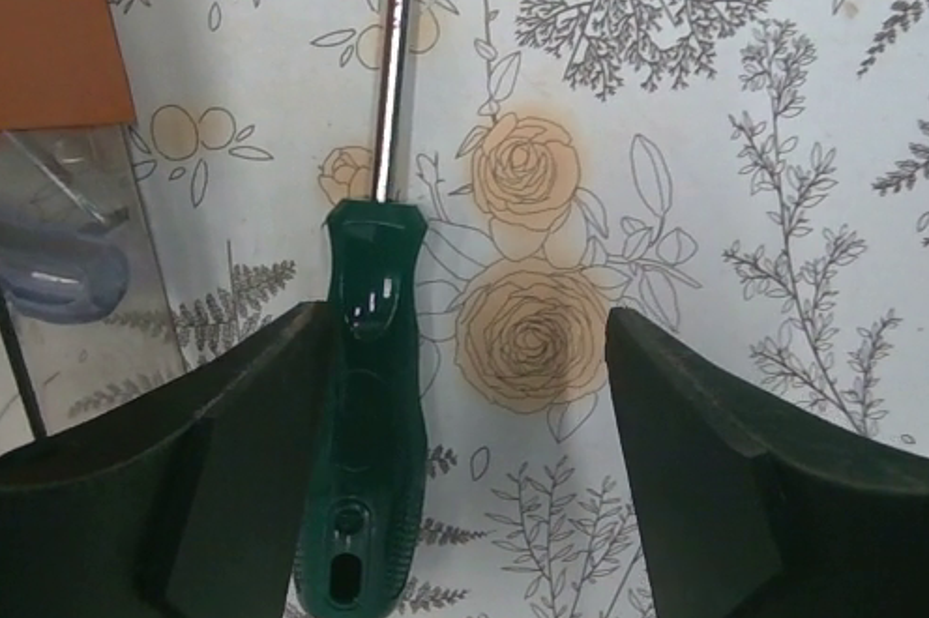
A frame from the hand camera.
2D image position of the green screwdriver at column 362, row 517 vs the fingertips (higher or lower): lower
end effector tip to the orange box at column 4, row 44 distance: 0.095 m
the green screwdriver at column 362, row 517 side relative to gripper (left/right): left
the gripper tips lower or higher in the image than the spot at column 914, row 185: lower
